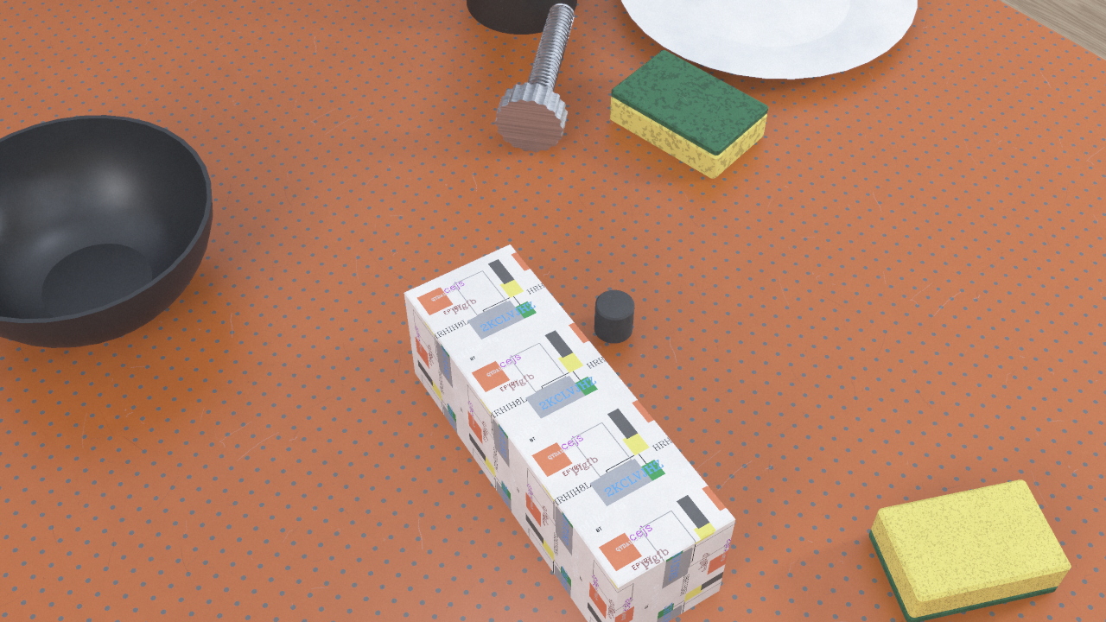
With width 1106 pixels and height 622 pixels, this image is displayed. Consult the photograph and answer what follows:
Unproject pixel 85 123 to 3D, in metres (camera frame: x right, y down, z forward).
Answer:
(-0.299, -0.120, 0.800)

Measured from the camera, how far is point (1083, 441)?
728mm

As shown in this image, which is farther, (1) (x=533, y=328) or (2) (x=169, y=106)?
(2) (x=169, y=106)

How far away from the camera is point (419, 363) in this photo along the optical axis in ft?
2.42

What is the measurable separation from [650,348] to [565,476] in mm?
168

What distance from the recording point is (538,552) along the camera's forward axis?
0.68 metres

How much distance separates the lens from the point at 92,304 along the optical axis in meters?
0.79

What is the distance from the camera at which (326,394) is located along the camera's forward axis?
747mm

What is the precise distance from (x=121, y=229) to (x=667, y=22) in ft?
1.40

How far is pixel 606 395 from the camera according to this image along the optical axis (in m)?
0.65

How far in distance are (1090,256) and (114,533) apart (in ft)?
2.06

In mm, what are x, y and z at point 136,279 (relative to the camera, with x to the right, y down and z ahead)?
(-266, -20, 799)

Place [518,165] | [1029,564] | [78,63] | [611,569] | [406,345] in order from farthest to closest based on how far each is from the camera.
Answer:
1. [78,63]
2. [518,165]
3. [406,345]
4. [1029,564]
5. [611,569]

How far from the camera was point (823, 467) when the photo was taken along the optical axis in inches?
28.18

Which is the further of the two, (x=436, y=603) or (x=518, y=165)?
(x=518, y=165)

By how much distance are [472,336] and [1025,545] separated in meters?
0.31

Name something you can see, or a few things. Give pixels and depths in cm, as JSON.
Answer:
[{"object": "sponge", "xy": [968, 550], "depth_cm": 65.1}]

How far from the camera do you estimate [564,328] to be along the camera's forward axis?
0.68 m
